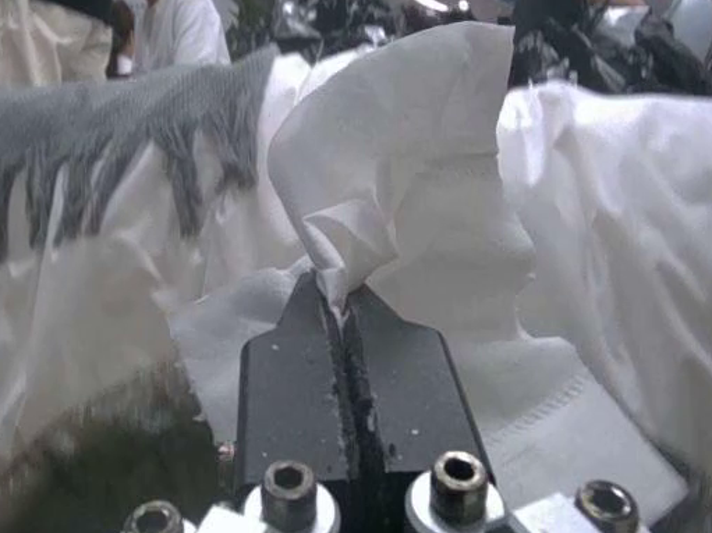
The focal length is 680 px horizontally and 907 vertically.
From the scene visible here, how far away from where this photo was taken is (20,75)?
4.515ft

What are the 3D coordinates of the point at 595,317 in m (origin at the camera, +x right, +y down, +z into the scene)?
(0.170, 0.029, 0.507)

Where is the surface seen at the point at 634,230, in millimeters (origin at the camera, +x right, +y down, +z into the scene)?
(202, -19, 523)

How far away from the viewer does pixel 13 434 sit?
68.5 cm

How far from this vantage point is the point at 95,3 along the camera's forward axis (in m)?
1.51

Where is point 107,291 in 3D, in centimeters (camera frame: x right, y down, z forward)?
(-24.9, 1.9, 64.8)

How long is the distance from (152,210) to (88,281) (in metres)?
0.09

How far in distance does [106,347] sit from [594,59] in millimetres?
904

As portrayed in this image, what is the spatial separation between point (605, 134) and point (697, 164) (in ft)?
0.22

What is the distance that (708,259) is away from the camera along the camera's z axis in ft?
1.67

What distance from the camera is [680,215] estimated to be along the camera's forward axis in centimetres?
52.3

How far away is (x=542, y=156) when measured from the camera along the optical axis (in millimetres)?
556

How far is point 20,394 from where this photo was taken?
0.68 meters

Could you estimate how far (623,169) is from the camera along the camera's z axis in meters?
0.55

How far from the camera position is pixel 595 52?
47.37 inches
